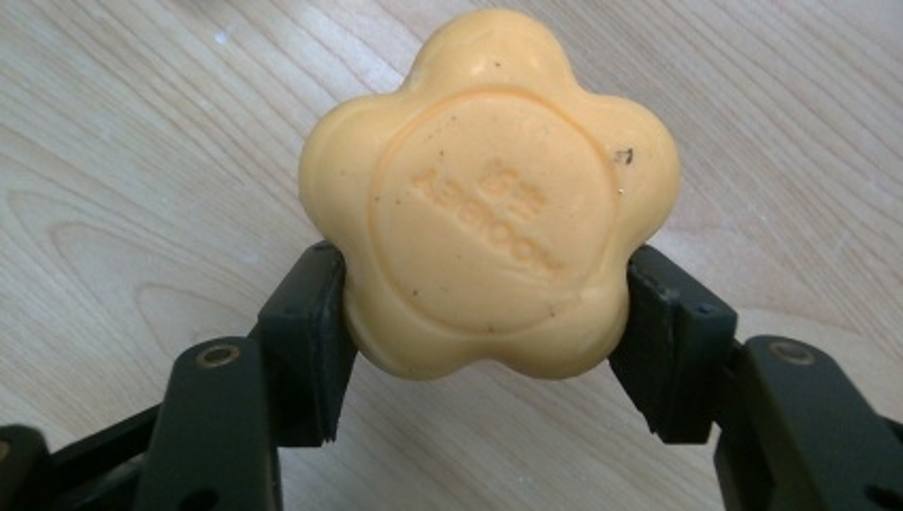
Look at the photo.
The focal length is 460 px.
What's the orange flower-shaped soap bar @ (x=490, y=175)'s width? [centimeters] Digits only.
5.8
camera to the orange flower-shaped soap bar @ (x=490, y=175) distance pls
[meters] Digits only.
0.067
